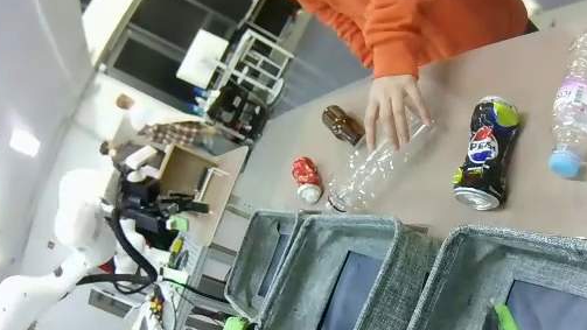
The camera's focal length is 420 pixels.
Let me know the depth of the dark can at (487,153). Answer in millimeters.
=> 466 mm
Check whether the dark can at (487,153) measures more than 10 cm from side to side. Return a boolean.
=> False
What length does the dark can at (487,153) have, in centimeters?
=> 13.7 cm
